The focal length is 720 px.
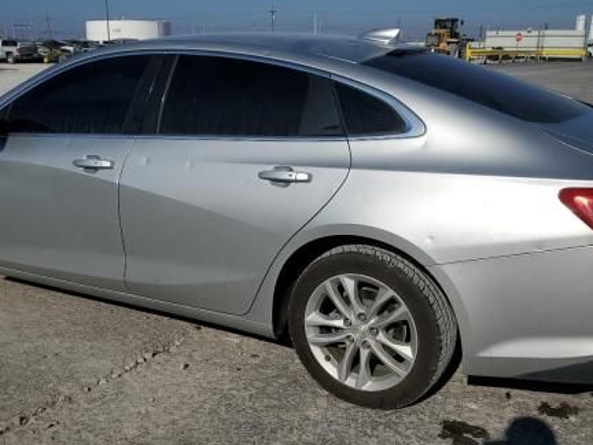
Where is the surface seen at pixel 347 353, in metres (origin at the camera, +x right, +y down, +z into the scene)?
(0.22, 0.56, 3.09)

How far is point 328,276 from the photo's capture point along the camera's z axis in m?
3.03

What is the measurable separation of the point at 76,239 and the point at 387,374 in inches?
69.7

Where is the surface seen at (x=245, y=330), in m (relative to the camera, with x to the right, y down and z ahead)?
(-0.25, 0.51, 3.44)

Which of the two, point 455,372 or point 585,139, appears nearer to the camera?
point 585,139

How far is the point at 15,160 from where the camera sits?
3.92 meters

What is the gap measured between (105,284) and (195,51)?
1.28 metres

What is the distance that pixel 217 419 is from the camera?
9.94 ft

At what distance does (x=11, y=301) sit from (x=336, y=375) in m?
2.29

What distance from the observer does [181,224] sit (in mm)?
3365

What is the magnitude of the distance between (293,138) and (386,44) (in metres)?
0.89

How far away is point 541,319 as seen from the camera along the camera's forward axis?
8.80ft

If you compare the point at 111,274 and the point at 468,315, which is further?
the point at 111,274

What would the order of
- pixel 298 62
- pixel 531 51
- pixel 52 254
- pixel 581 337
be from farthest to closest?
pixel 531 51 → pixel 52 254 → pixel 298 62 → pixel 581 337

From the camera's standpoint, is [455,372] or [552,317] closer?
[552,317]

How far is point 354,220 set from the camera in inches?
114

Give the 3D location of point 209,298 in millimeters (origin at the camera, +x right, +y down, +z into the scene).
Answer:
(-414, 362, 3425)

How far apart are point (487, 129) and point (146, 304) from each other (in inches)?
75.4

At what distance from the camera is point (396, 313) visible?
2.94 metres

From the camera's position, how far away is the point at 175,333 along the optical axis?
3.92 metres

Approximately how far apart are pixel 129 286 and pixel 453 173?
1768mm

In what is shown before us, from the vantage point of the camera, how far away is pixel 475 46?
56908 mm

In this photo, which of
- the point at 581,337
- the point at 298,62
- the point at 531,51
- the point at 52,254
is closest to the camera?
the point at 581,337
